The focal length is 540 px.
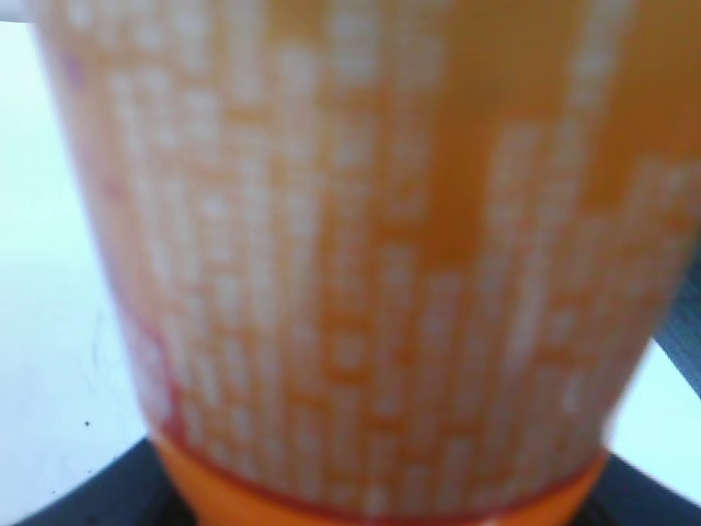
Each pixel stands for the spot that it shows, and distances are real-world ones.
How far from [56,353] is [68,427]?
3.1 cm

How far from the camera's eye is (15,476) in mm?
148

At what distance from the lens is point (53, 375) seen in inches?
6.87

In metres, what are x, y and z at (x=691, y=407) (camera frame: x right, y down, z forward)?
(0.115, 0.055, 0.183)

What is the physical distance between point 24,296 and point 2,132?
140mm

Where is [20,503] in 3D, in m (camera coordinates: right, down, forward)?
(-0.087, 0.068, 0.142)

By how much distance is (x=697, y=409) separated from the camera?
18.2 centimetres

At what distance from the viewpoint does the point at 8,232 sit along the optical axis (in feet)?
0.75

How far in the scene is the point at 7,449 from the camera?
154mm

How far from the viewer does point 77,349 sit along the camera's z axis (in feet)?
0.60

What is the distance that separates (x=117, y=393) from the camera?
0.17 m

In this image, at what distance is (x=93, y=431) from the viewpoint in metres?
0.16

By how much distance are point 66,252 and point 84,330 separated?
4.7 centimetres

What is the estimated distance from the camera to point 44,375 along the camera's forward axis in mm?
175

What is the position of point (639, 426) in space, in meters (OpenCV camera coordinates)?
(0.094, 0.059, 0.177)
